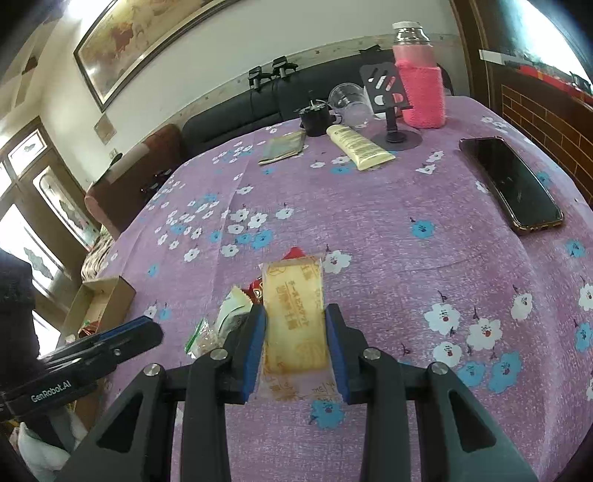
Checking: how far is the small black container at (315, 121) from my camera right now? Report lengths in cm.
37.8 cm
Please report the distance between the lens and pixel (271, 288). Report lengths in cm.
13.3 cm
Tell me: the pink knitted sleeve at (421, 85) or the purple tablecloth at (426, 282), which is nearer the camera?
The purple tablecloth
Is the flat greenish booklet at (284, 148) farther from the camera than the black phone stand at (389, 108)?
Yes
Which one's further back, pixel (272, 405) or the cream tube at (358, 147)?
The cream tube at (358, 147)
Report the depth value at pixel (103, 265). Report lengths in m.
0.393 m
